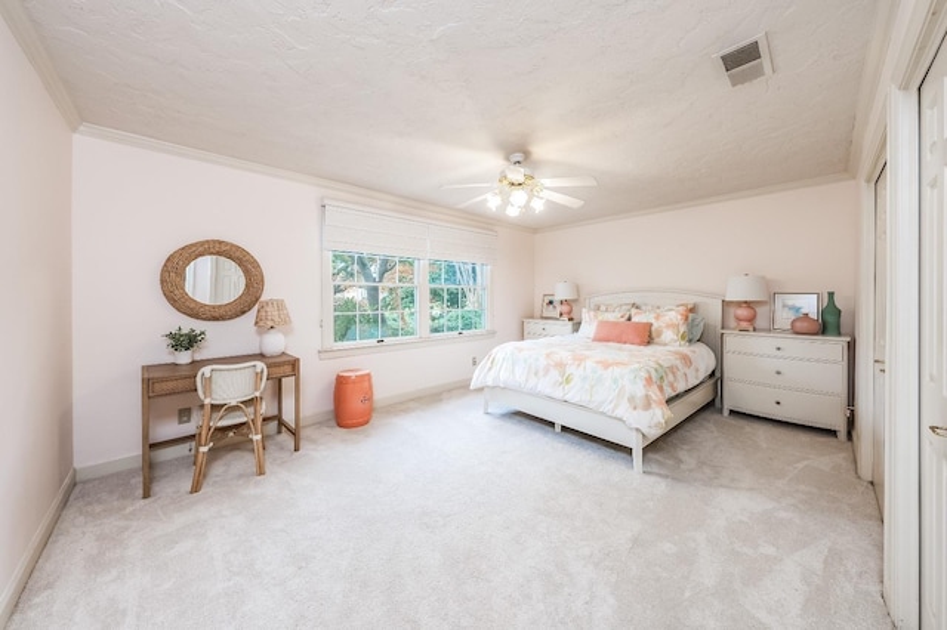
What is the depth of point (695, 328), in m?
4.13
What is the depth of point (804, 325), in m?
3.42
